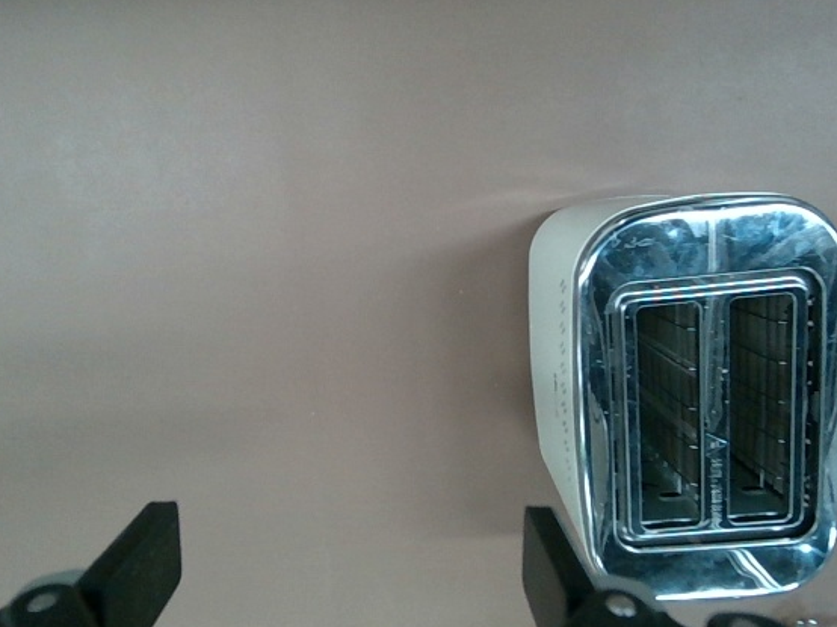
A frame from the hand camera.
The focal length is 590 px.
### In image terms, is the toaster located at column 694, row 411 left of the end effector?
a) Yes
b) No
b) No

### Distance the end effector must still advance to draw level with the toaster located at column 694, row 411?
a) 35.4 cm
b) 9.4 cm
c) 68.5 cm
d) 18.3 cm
d) 18.3 cm

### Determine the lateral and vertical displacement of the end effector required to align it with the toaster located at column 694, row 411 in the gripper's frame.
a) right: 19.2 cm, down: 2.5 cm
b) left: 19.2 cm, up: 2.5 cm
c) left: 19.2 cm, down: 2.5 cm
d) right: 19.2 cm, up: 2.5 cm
a) right: 19.2 cm, down: 2.5 cm

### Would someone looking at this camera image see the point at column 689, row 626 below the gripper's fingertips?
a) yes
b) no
a) yes

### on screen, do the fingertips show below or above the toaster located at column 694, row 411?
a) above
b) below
b) below

